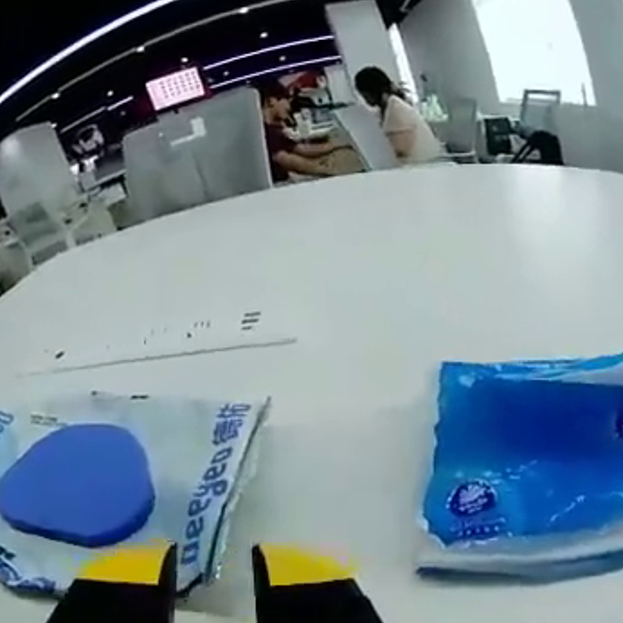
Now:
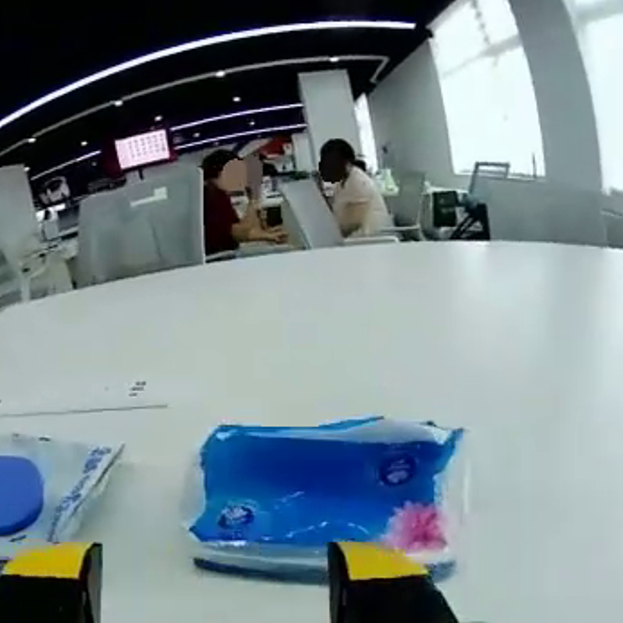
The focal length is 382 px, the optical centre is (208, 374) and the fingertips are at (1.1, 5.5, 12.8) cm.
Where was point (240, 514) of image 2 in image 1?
[476, 493]
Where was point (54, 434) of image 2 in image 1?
[152, 389]
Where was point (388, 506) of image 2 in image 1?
out of view
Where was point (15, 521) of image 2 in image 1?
[119, 523]
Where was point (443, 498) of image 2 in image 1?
out of view
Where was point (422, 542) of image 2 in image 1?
out of view
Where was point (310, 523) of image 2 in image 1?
[569, 498]
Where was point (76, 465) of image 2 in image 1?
[198, 432]
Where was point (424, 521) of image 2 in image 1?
out of view
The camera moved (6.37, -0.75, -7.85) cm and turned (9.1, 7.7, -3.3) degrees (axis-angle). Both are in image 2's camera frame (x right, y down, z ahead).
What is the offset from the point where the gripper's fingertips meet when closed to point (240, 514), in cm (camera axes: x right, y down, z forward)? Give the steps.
Same point in image 1: (476, 493)
Lens distortion: too large to triangulate
Depth by eye ≈ 18.9 cm
Right of the camera ≈ 1.7 cm
Down from the camera ≈ 7.2 cm
From the fingertips = (right, down, depth) - fingertips = (1.7, 7.2, 18.9) - (1.1, 5.5, 12.8) = (0.6, 1.7, 6.1) cm
If I closed now, would that point be between the fingertips? no
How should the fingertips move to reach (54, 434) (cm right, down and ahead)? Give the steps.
Same point in image 1: (152, 389)
Lens distortion: too large to triangulate
Depth by eye ≈ 34.0 cm
Right of the camera ≈ -14.6 cm
Down from the camera ≈ 5.7 cm
From the fingertips = (right, down, depth) - fingertips = (-14.6, 5.7, 34.0) - (1.1, 5.5, 12.8) = (-15.7, 0.2, 21.2) cm
If I closed now, would that point be between the fingertips? no
